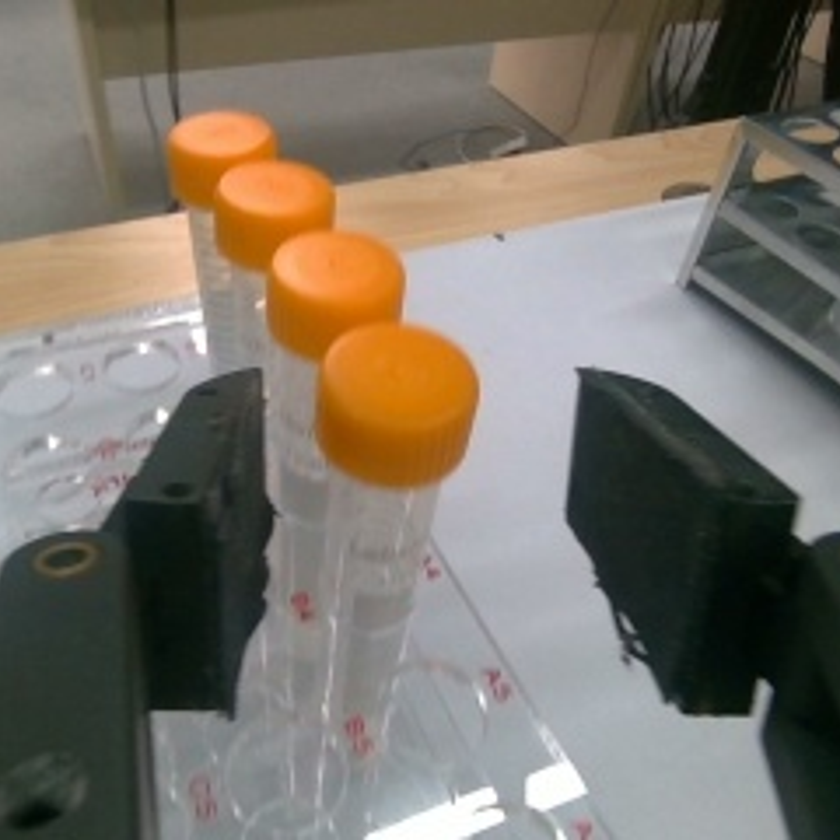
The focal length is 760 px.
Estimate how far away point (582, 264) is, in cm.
33.2
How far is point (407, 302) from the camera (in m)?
0.309
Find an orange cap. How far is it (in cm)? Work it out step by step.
Pixel: (397, 383)
Edges: (391, 485), (403, 328)
Span in pixels = sqrt((403 - 391)^2 + (485 - 328)^2) = 157 px
Physical span: about 2.1 cm
Depth = focal length * physical span / span in pixels = 760 * 2.1 / 157 = 10.2 cm
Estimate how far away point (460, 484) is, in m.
0.242
